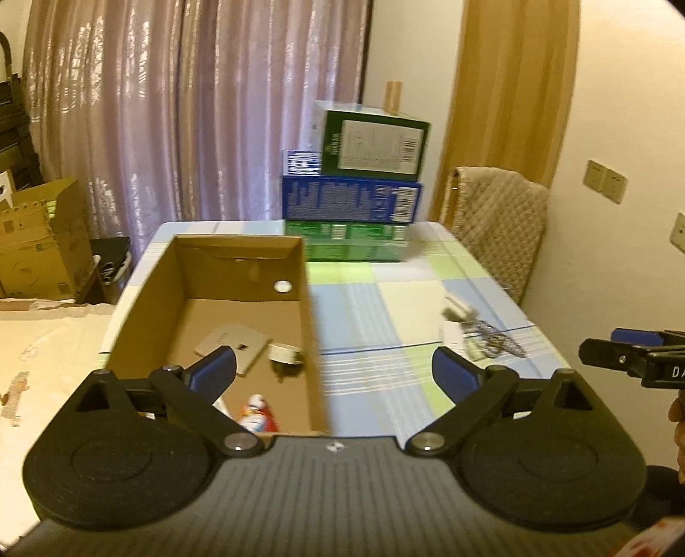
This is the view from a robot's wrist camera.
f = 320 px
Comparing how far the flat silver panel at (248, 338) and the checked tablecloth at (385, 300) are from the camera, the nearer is the flat silver panel.
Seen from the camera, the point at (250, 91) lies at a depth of 51.8 inches.
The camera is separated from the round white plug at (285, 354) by 16.2 inches.
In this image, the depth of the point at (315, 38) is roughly 47.0 inches.
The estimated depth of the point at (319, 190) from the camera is 23.3 inches.
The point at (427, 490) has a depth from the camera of 1.8 inches.
